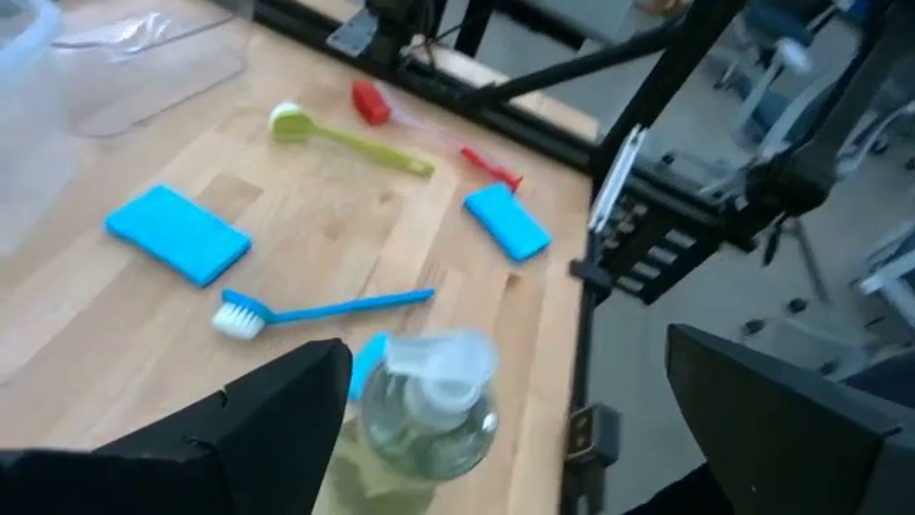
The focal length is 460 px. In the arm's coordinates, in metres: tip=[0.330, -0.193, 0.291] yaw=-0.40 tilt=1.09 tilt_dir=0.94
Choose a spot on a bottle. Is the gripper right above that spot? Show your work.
Bottle: at (426, 365)
Spot straight below the gripper: (387, 461)
Gap right in the picture: about -0.001 m
Gap up in the picture: about 0.019 m
Picture right, in the arm's axes = (cos(yaw), sin(yaw)) = (cos(-0.40), sin(-0.40)) = (0.921, -0.389)
Picture up, in the arm's axes = (-sin(yaw), cos(yaw)) = (0.389, 0.921)
Move = gap right * picture right + gap up * picture up = -0.001 * (0.921, -0.389) + 0.019 * (0.389, 0.921) = (0.006, 0.018) m
Goal = tip + move = (0.330, -0.193) + (0.006, 0.018) = (0.336, -0.175) m
Distance to move = sqrt(0.006^2 + 0.018^2) = 0.019 m
Lined up (within 0.02 m)? 0.019 < 0.02, so yes
